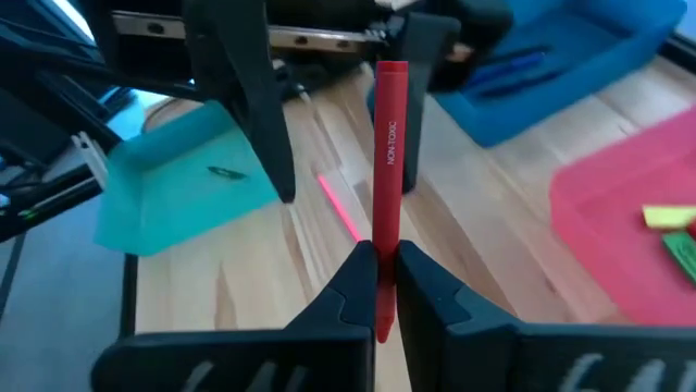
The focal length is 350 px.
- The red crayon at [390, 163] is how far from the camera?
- Roughly 9 centimeters from the viewpoint.
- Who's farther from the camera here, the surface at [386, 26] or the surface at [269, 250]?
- The surface at [269, 250] is the more distant one.
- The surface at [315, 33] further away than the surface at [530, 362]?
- Yes
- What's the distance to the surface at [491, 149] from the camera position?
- Somewhere near 43 centimeters.
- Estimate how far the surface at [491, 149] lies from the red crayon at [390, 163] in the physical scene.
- They're about 37 centimeters apart.
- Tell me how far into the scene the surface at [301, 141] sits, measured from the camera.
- Maybe 53 centimeters.
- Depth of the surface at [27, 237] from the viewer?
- Estimated at 197 centimeters.
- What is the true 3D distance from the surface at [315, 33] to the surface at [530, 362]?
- 16 centimeters
